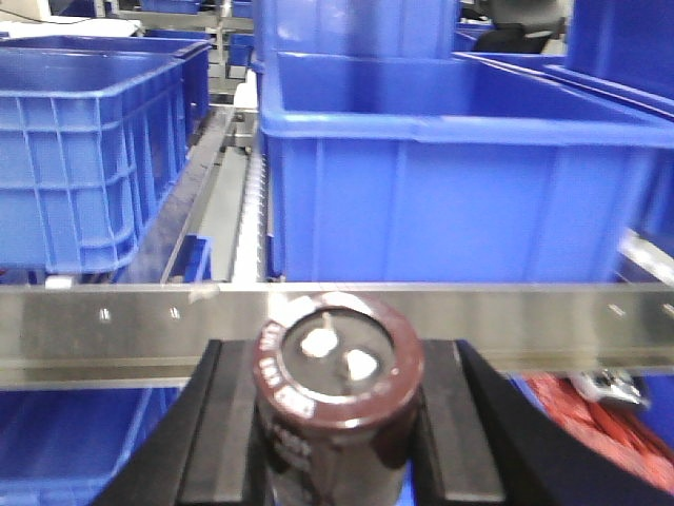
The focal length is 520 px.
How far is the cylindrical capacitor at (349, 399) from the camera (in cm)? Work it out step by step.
True span ~ 2.6 cm
Edge pixels: (258, 399), (418, 399)
Span in the image = 418 - 258 = 160 px
Distance from the camera = focal length * true span / span in the image = 520 * 2.6 / 160 = 8.4 cm
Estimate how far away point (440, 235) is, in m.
0.474
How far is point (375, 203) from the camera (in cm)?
45.0
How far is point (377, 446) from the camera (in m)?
0.085
